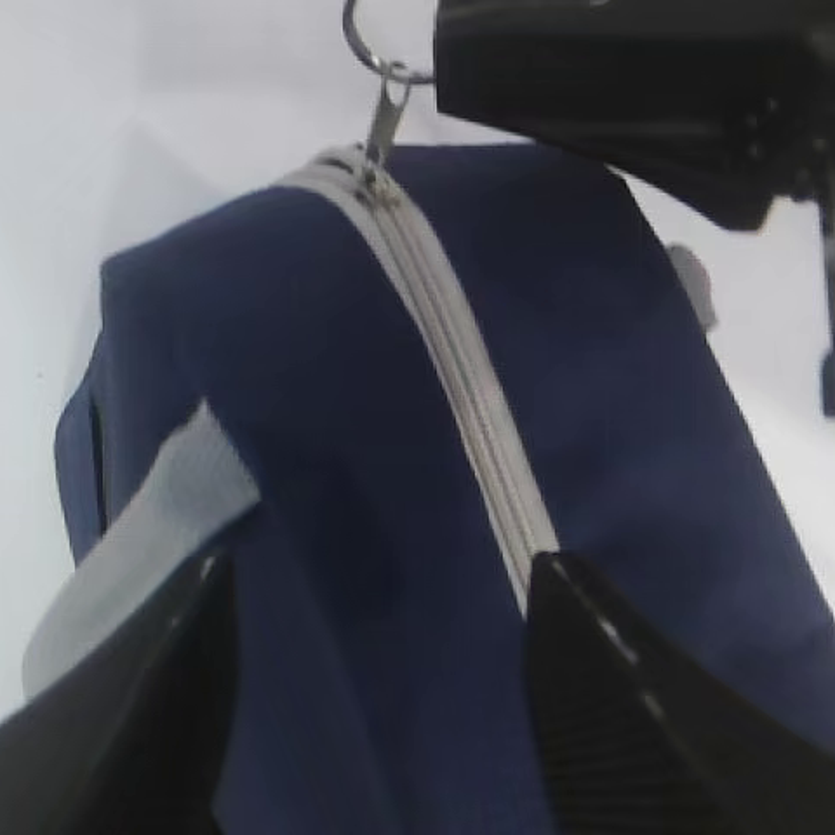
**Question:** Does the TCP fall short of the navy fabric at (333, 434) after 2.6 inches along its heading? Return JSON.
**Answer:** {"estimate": false}

